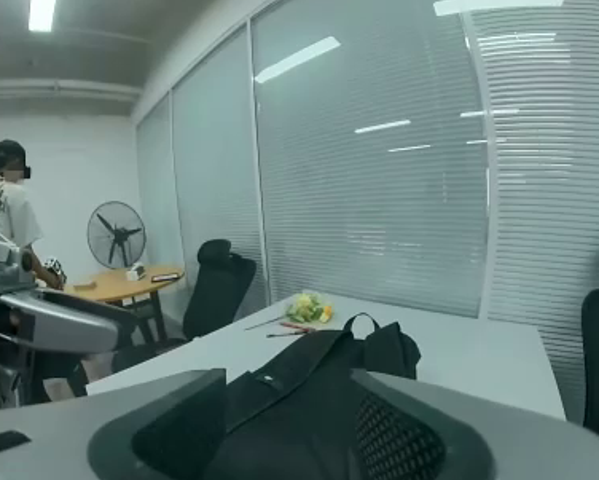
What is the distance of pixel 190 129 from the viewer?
5.524 ft

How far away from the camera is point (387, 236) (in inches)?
36.57

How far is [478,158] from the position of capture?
689mm

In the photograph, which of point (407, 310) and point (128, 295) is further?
point (128, 295)

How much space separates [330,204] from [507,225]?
0.688 meters

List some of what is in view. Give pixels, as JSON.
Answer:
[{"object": "standing person", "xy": [8, 206]}]

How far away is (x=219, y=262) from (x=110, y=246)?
6.124 feet

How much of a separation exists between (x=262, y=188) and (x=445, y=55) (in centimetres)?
103.7

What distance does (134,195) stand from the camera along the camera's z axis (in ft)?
8.331

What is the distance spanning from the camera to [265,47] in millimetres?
1147

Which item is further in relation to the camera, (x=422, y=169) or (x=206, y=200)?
(x=206, y=200)

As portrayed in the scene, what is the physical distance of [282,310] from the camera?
37.26 inches

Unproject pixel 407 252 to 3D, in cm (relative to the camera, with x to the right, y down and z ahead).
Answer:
(41.5, 4.6, 88.9)

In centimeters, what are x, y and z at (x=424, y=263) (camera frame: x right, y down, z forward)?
(47.2, 8.6, 85.3)

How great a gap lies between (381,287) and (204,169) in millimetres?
1408

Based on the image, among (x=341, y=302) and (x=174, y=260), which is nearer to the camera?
(x=341, y=302)

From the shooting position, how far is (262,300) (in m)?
1.434

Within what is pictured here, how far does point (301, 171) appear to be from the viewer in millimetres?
1133
